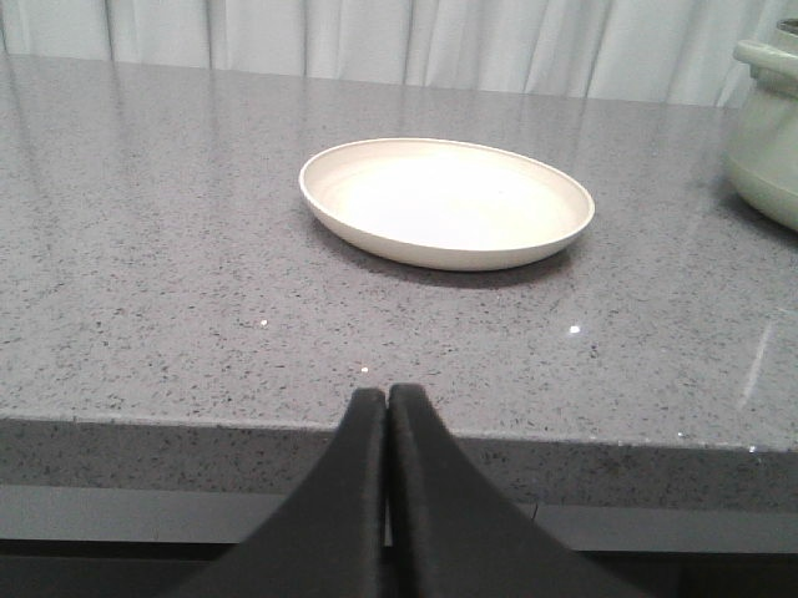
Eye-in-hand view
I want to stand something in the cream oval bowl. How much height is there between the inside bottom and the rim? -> 2.4 cm
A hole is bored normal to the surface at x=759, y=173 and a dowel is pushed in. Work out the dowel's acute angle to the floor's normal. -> 88°
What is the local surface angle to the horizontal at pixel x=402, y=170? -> 15°
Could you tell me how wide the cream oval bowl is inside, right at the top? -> 19.1 cm
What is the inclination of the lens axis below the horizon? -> 31°
